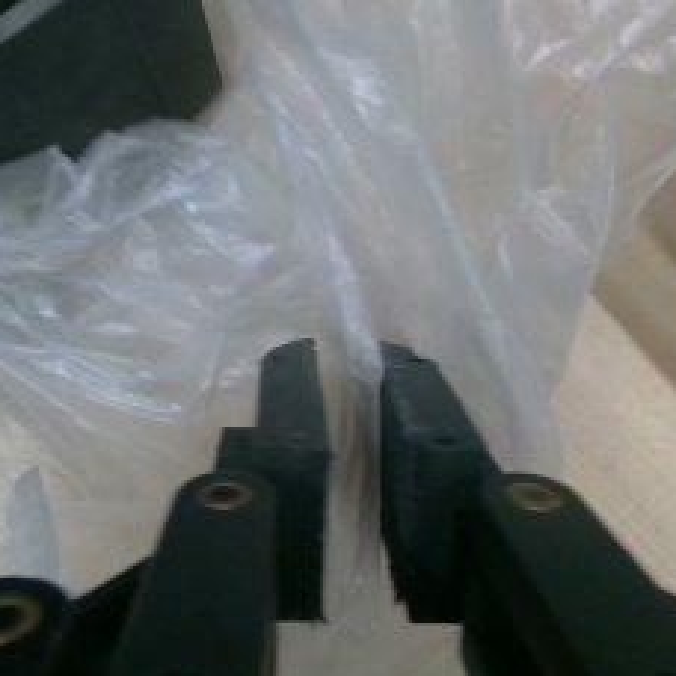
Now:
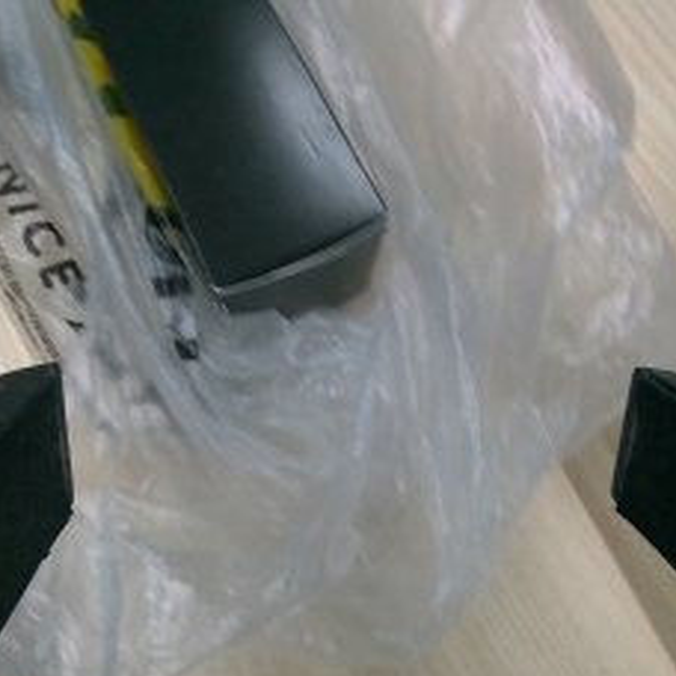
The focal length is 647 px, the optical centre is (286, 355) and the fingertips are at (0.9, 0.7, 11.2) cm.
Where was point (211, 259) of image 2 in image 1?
out of view
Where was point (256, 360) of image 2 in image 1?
[42, 237]
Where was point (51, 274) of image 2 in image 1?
out of view
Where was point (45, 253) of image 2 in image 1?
out of view
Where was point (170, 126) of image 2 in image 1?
out of view
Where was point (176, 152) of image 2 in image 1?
out of view
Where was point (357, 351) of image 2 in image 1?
[200, 175]
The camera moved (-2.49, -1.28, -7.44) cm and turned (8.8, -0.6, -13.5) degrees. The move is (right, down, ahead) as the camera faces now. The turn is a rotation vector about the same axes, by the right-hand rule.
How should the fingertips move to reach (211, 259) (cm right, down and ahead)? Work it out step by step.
Same point in image 1: out of view, so can't triangulate
Depth by eye ≈ 15.9 cm
Right of the camera = (x - centre x) × depth / focal length = (211 - 286) × 15.9 / 647 = -1.8 cm
Down from the camera = (y - centre y) × depth / focal length = (259 - 355) × 15.9 / 647 = -2.4 cm
Offset = (right, down, depth) - fingertips = (-1.8, -2.4, 15.9) - (0.9, 0.7, 11.2) = (-2.7, -3.1, 4.7) cm
Would closing now pinch that exact spot? no
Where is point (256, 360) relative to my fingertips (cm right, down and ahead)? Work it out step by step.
Same point in image 1: (42, 237)
Lens distortion: small
Corrected for the turn = (42, 237) rotated by (-8.8, 0.6, 13.5) degrees = (77, 286)
Shift in x = 77 - 256 = -179 px
Pixels from centre = 77 - 286 = -209 px
Depth = (focal length × move right - pixels from centre × move ahead) / shift = (647 × (-2.49) - (-209) × (-7.44)) / (-179) = (-1611.03 - 1554.96) / (-179) = -3165.99 / (-179) = 17.7 cm
Right of the camera = (x - centre x) × depth / focal length = (256 - 286) × 17.7 / 647 = -0.8 cm
Down from the camera = (y - centre y) × depth / focal length = (360 - 355) × 17.7 / 647 = 0.1 cm
Offset = (right, down, depth) - fingertips = (-0.8, 0.1, 17.7) - (0.9, 0.7, 11.2) = (-1.7, -0.6, 6.5) cm
Would closing now pinch that exact spot? no
